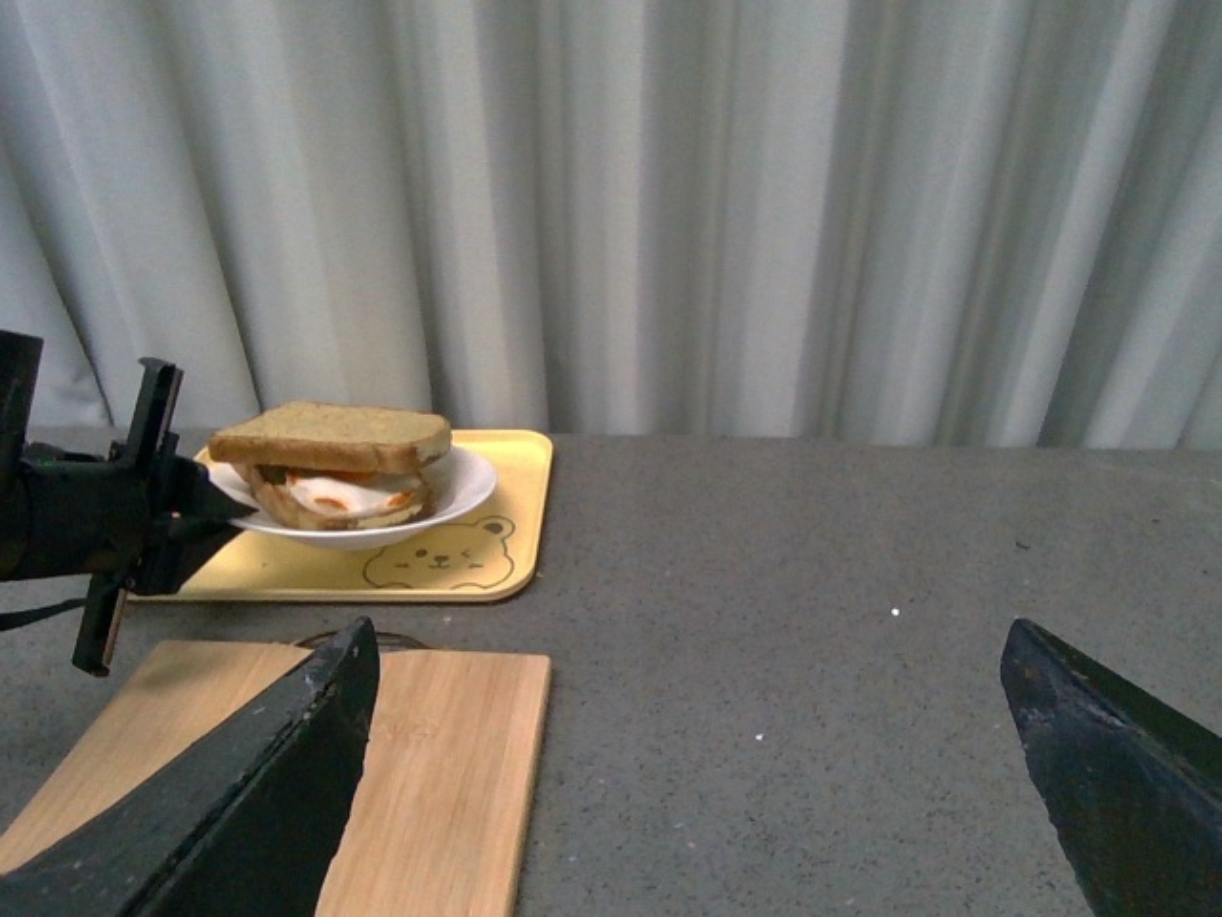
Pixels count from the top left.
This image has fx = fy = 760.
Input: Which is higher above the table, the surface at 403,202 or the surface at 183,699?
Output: The surface at 403,202.
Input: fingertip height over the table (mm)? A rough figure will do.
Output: 264 millimetres.
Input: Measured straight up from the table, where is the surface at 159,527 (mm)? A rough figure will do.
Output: 110 millimetres.
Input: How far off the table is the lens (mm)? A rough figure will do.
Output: 334 millimetres.
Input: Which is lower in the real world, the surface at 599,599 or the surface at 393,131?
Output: The surface at 599,599.
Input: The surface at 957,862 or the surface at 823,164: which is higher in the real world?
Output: The surface at 823,164.
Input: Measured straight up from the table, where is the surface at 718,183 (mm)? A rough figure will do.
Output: 222 millimetres.
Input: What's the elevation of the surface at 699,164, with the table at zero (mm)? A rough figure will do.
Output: 238 millimetres.
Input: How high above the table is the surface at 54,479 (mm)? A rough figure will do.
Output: 163 millimetres.
